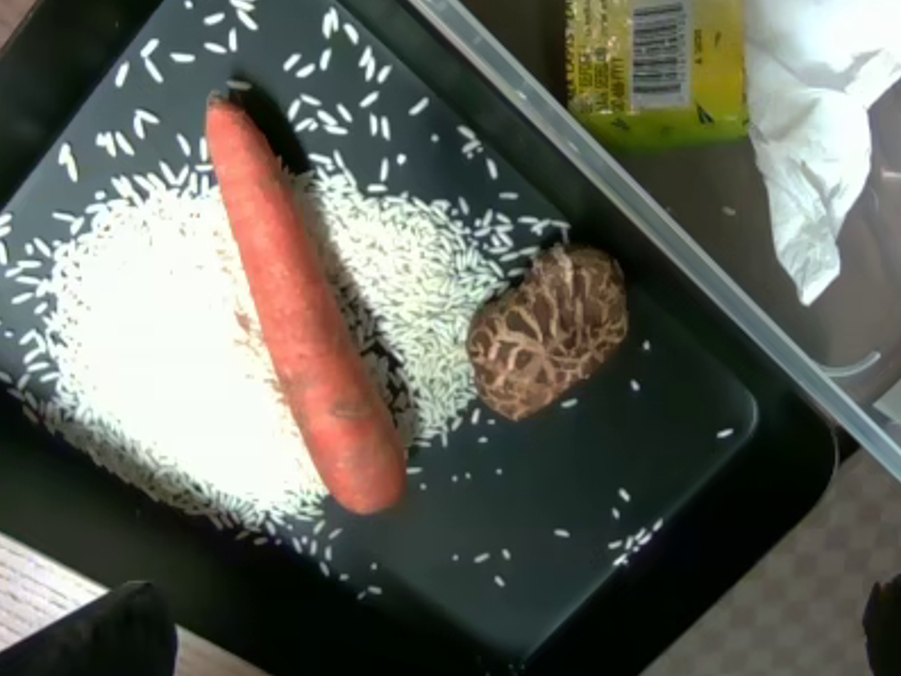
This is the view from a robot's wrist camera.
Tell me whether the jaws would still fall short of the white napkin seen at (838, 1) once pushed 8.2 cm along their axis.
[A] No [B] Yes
[B] Yes
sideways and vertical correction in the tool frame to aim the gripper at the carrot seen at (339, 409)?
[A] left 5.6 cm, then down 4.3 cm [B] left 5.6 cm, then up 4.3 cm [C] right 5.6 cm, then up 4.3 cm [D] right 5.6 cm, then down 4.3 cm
[A] left 5.6 cm, then down 4.3 cm
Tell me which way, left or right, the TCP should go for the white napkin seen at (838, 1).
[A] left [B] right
[B] right
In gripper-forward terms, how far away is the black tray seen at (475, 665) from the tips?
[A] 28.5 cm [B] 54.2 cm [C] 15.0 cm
[C] 15.0 cm
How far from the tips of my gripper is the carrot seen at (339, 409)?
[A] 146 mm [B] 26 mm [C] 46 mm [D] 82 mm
[A] 146 mm
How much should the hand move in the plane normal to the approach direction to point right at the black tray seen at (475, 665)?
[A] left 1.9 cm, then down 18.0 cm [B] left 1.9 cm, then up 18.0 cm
[A] left 1.9 cm, then down 18.0 cm
